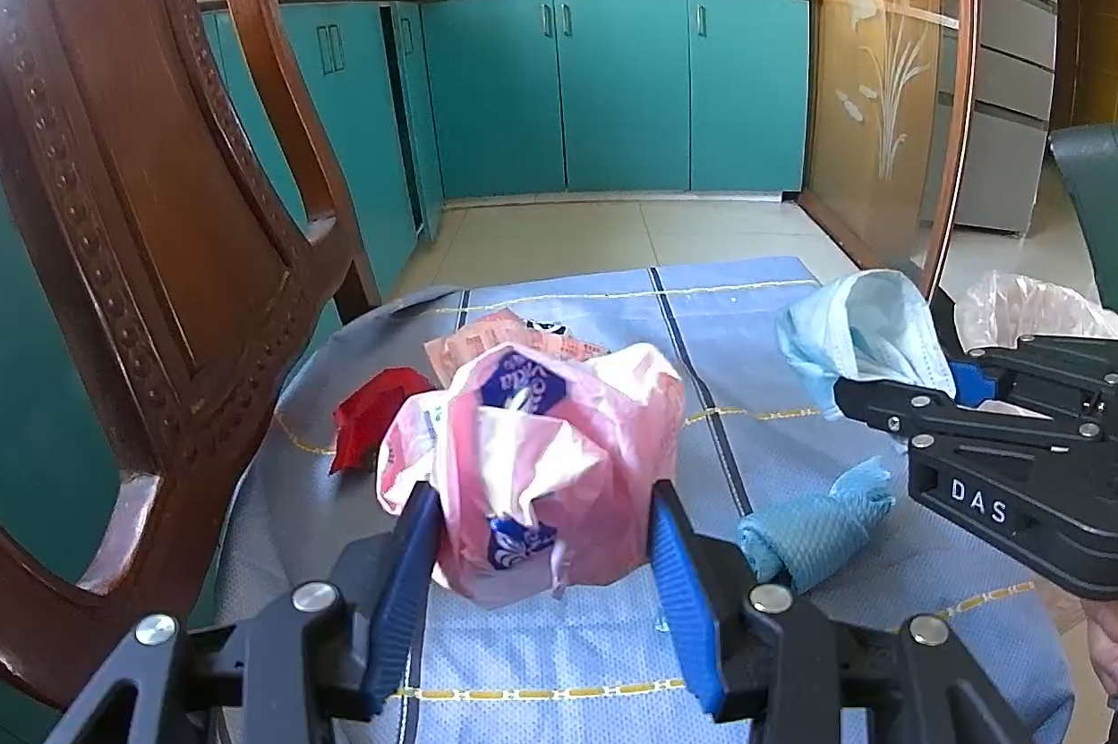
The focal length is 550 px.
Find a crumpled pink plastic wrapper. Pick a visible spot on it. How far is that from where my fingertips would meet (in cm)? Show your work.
Where the fingertips would meet: at (540, 503), depth: about 13.1 cm
Crumpled pink plastic wrapper: at (553, 471), depth: about 11.0 cm
Forward = object depth - fingertip depth = 11.0 - 13.1 = -2.1 cm
Right of the fingertips: about 0.3 cm
Down from the fingertips: about -1.2 cm
Straight-line distance = sqrt(forward^2 + right^2 + down^2) = sqrt((-2.1)^2 + 0.3^2 + (-1.2)^2) = 2.4 cm
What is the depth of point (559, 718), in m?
0.19
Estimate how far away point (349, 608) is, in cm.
7.4
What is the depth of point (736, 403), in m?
0.33
